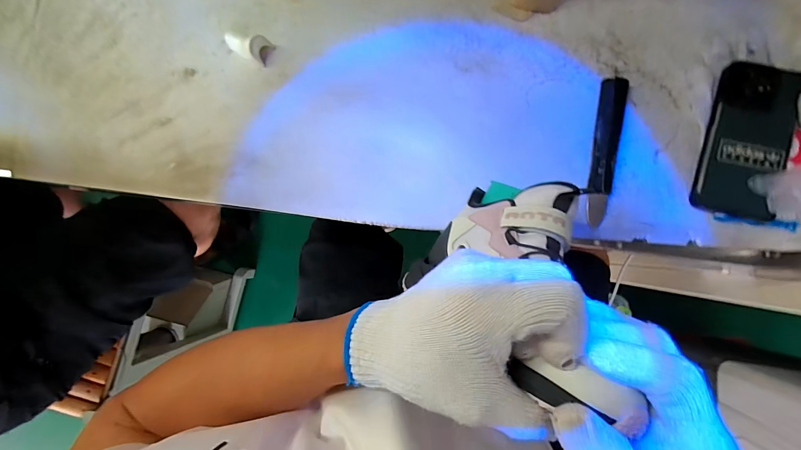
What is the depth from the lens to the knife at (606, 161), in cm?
38.2
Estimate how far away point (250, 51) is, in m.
0.39
